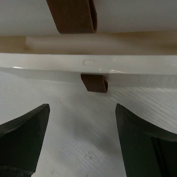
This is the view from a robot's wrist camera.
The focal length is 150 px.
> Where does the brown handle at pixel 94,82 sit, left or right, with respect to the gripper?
Right, judging by the image.
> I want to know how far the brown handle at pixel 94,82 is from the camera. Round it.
It's 5 in away.
